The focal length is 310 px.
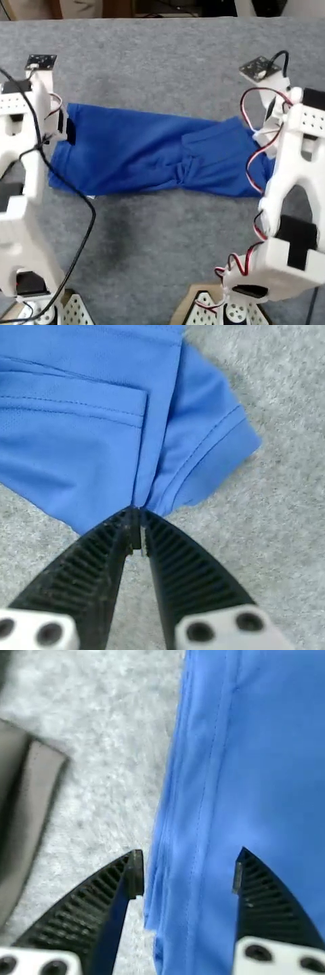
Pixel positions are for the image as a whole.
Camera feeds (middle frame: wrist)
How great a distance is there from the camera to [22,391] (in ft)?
0.546

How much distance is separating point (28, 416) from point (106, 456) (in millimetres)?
49

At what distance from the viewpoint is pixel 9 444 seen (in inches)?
6.84

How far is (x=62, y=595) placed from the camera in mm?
86

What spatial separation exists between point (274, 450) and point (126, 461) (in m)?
0.093

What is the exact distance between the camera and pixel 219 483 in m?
0.196

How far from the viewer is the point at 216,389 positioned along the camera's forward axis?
0.569 ft

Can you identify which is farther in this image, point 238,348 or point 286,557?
point 286,557

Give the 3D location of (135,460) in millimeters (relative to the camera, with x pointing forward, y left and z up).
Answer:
(184, 17, 17)

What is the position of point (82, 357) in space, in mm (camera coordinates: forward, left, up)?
(164, 43, 71)

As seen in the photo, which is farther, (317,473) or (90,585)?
(317,473)

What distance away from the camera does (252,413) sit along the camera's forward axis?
0.187 meters

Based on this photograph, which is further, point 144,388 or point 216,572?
point 144,388

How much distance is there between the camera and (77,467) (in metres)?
0.183

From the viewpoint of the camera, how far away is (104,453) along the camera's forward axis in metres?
0.182

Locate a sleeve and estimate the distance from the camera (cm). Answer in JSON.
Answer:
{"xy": [206, 454], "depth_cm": 18.3}

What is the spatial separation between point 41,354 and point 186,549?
0.430 ft

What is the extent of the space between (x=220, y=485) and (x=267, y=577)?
0.087m
